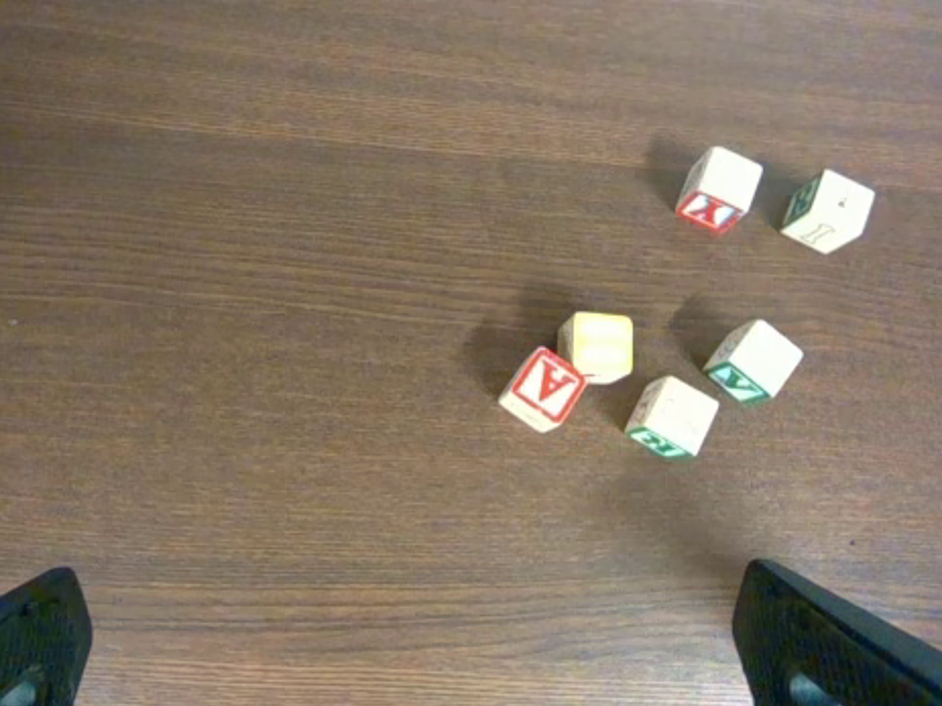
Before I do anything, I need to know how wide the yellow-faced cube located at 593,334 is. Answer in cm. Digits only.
3.7
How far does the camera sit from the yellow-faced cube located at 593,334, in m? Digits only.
0.336
